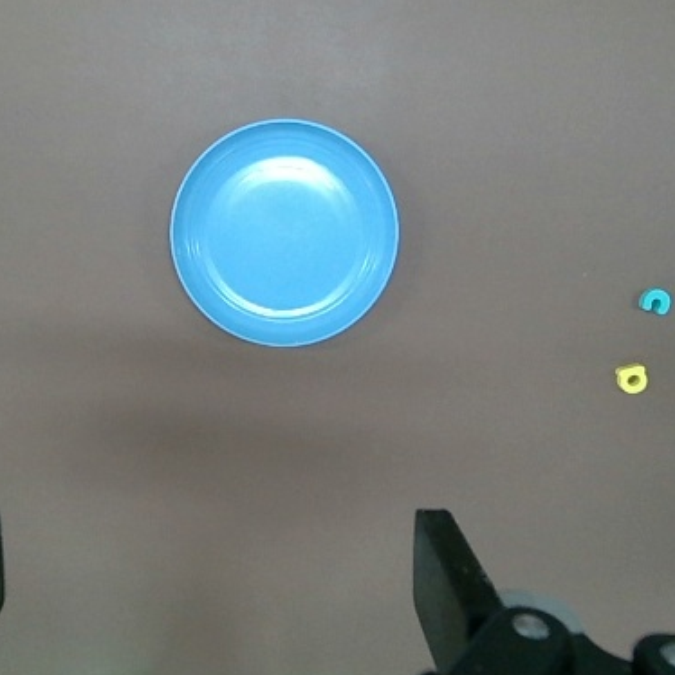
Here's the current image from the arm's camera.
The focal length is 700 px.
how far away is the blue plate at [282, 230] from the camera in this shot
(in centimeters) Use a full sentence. The blue plate at [282, 230] sits 62.1 cm from the camera.
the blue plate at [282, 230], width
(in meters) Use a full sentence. The breadth of the blue plate at [282, 230] is about 0.197 m.
